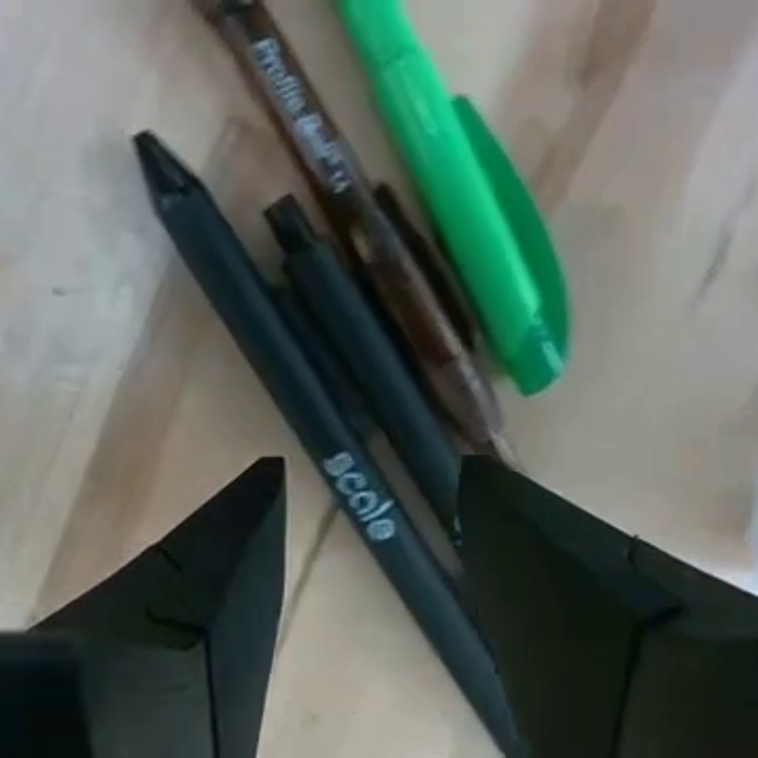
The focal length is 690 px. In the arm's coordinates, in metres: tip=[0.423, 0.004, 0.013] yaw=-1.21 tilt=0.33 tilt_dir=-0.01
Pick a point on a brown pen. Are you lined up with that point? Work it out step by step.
Brown pen: pixel (327, 156)
Where the gripper would land: (374, 478)
Offset right in the picture: about -0.008 m
Offset up in the picture: about 0.055 m
Picture right, in the arm's axes = (cos(yaw), sin(yaw)) = (cos(-1.21), sin(-1.21)) = (0.353, -0.936)
Picture up, in the arm's axes = (-sin(yaw), cos(yaw)) = (0.936, 0.353)
Move = offset right * picture right + offset up * picture up = -0.008 * (0.353, -0.936) + 0.055 * (0.936, 0.353) = (0.049, 0.027) m
Goal = tip + move = (0.423, 0.004) + (0.049, 0.027) = (0.472, 0.031) m
Distance to move = sqrt(0.049^2 + 0.027^2) = 0.056 m
Lined up (within 0.02 m)? 0.056 >= 0.02, so no
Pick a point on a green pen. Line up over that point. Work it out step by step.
Green pen: pixel (464, 201)
Where the gripper would land: (374, 478)
Offset right in the picture: about 0.015 m
Offset up in the picture: about 0.049 m
Picture right, in the arm's axes = (cos(yaw), sin(yaw)) = (cos(-1.21), sin(-1.21)) = (0.353, -0.936)
Picture up, in the arm's axes = (-sin(yaw), cos(yaw)) = (0.936, 0.353)
Move = offset right * picture right + offset up * picture up = 0.015 * (0.353, -0.936) + 0.049 * (0.936, 0.353) = (0.051, 0.003) m
Goal = tip + move = (0.423, 0.004) + (0.051, 0.003) = (0.474, 0.007) m
Distance to move = sqrt(0.051^2 + 0.003^2) = 0.051 m
Lined up to begin with (within 0.02 m)? 0.051 >= 0.02, so no
